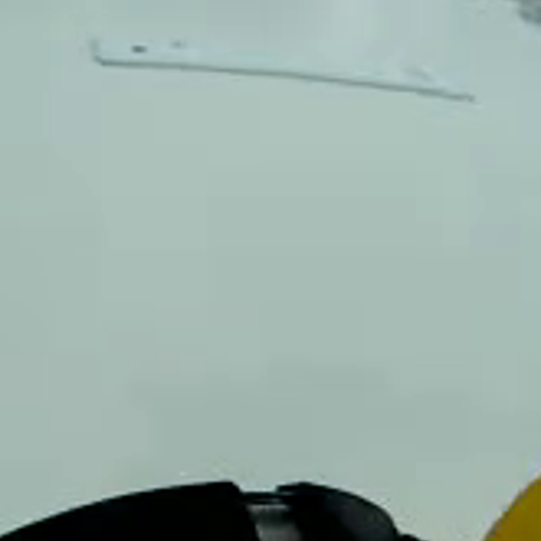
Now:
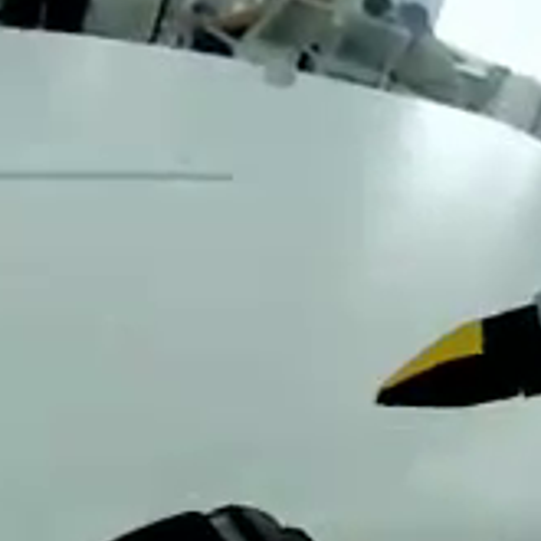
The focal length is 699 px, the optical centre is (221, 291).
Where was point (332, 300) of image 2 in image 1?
out of view
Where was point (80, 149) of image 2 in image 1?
[298, 53]
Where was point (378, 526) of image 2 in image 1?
out of view
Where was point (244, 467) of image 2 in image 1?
[416, 427]
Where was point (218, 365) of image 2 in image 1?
[412, 296]
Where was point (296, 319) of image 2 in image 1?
[520, 257]
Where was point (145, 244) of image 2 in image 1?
[353, 152]
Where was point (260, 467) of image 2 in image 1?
[438, 431]
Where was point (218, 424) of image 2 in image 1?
[395, 368]
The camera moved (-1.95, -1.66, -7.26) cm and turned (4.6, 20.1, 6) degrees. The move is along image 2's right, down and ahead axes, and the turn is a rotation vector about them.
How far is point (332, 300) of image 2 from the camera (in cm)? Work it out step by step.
Match in image 1: out of view, so can't triangulate
Depth ≈ 47.8 cm
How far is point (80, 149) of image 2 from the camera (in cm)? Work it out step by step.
Match in image 1: (298, 53)
Lens distortion: too large to triangulate
Depth ≈ 61.3 cm
